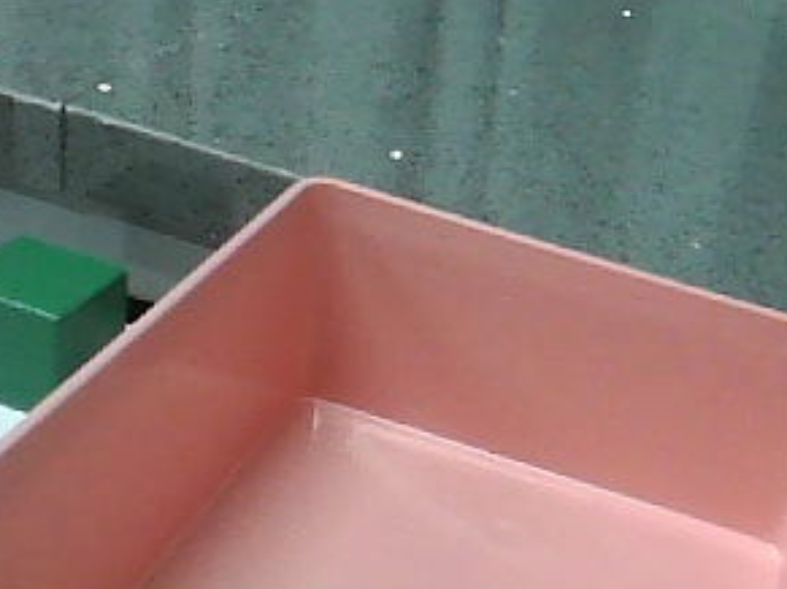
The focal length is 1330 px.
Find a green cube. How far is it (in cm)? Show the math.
Position in the image: (36, 306)
Edges: (3, 403), (53, 246)
Size in the image = sqrt((53 - 3)^2 + (403 - 246)^2) = 165 px
Physical size: about 6.6 cm
Depth = focal length * physical size / size in the image = 1330 * 6.6 / 165 = 53.2 cm
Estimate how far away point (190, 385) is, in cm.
45.1
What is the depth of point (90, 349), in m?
0.532
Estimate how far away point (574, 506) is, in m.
0.543
